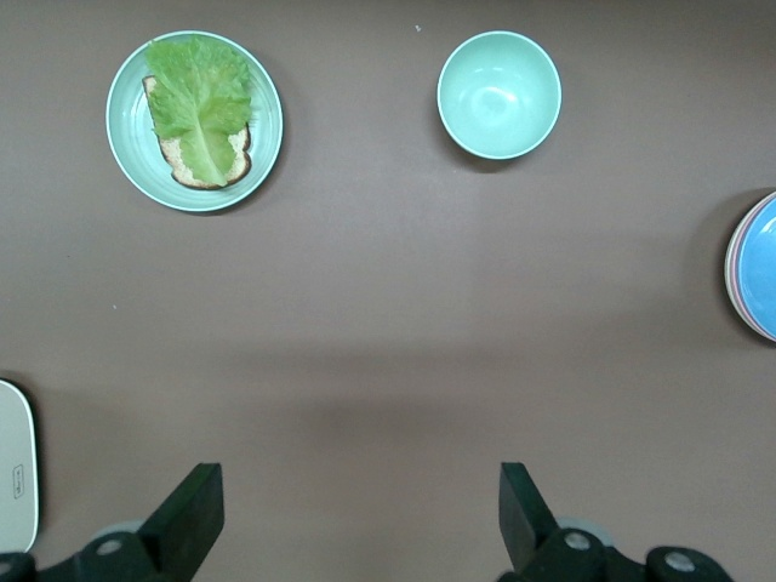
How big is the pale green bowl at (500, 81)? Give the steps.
Actual size ≈ 13.6 cm
Edges: (499, 30), (499, 159)
Apparent size = 159 - 30 = 129 px
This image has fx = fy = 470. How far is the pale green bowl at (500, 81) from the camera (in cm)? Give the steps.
Distance = focal length · actual size / apparent size = 470 · 13.6 / 129 = 49.6 cm
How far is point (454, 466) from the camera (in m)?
0.592
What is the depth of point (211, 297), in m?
0.569
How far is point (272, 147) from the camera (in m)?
0.543
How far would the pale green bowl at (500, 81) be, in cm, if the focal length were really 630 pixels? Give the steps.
Distance = focal length · actual size / apparent size = 630 · 13.6 / 129 = 66.4 cm
